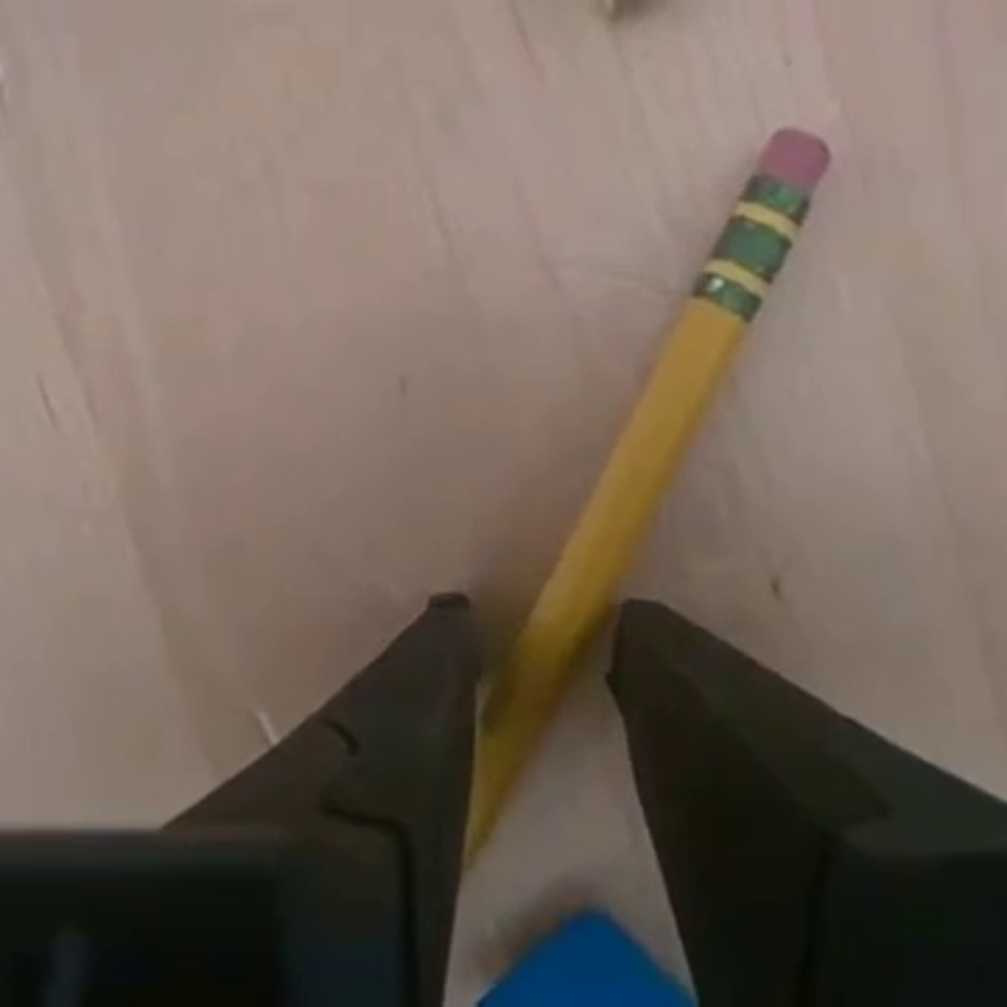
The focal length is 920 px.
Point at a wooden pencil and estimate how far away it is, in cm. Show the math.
Location: (658, 420)
Opposite edges: (470, 802), (811, 138)
Apparent size = sqrt((811 - 470)^2 + (802 - 138)^2) = 746 px
Actual size: about 7.3 cm
Distance = focal length * actual size / apparent size = 920 * 7.3 / 746 = 9.0 cm
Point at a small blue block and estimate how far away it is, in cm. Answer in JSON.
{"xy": [558, 963], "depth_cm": 9.9}
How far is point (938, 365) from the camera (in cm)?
8.7
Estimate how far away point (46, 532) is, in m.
0.092
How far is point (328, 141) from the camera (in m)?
0.086
